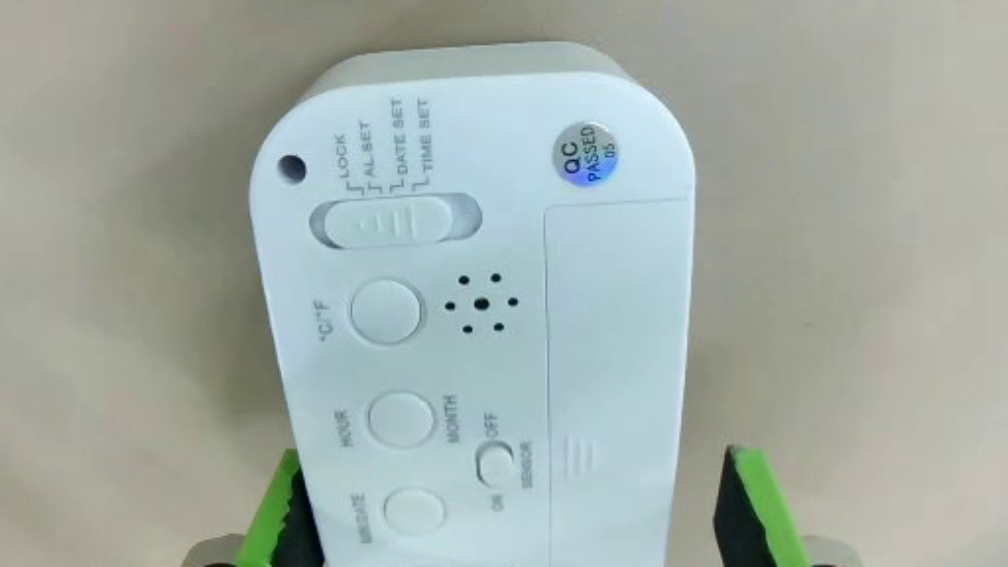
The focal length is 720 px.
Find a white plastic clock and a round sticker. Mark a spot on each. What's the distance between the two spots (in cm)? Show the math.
White plastic clock: at (471, 213), depth ~ 10.7 cm
Round sticker: at (585, 154), depth ~ 10.4 cm
Offset in the image plane ~ 1.9 cm
Depth offset = 10.7 - 10.4 = 0.3 cm
Distance = sqrt(offset in the image plane**2 + depth offset**2) = sqrt(1.9**2 + 0.3**2) = 1.9 cm
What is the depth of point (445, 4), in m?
0.14
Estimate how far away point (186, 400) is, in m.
0.17
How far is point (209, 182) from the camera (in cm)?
15.0
